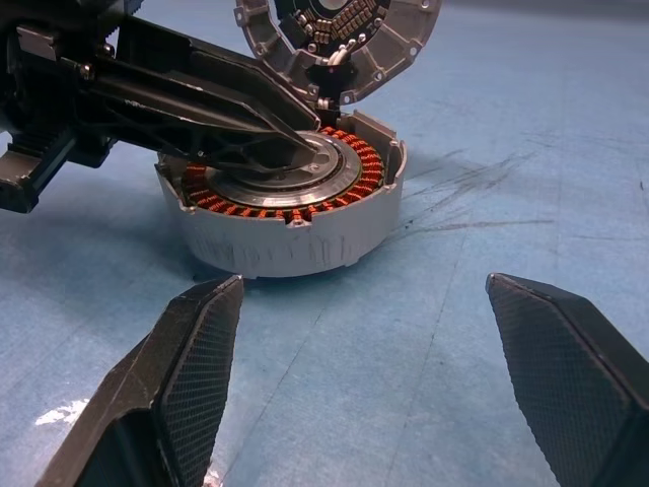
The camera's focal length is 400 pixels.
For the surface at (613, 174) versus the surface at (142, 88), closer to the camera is the surface at (142, 88).
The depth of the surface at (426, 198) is 18.7 cm.
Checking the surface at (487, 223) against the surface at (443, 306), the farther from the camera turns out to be the surface at (487, 223).
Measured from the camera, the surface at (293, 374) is 12.2 cm away.
